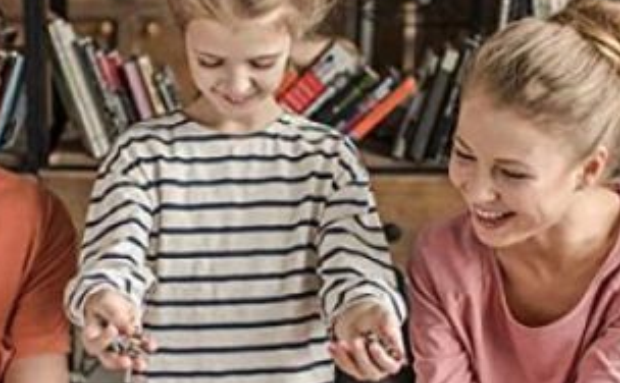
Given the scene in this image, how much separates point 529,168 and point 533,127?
5 cm

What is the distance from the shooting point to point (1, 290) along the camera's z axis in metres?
1.95

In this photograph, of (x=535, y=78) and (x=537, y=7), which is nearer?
(x=535, y=78)

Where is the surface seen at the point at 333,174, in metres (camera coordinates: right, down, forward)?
(0.03, -0.02, 1.98)

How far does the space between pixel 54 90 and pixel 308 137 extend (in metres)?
1.26

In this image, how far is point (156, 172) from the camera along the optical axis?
198cm

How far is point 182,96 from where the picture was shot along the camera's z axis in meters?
3.32

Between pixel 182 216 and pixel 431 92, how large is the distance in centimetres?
115

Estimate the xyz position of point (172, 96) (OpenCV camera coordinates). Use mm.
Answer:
(-268, -184, 3028)

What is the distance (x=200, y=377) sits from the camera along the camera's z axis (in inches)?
78.5

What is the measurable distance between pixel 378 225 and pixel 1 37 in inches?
22.1

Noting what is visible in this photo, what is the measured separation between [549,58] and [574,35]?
65 mm

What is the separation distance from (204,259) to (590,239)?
484 mm

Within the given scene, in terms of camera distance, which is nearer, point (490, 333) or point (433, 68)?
point (490, 333)

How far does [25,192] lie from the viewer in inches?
79.6

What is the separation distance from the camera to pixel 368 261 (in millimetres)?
1882

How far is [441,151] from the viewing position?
3046mm

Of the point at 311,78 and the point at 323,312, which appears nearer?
the point at 323,312

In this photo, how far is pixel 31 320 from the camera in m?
1.95

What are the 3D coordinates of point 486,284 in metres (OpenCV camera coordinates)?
(0.22, 0.12, 1.94)

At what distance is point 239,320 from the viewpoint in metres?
1.99
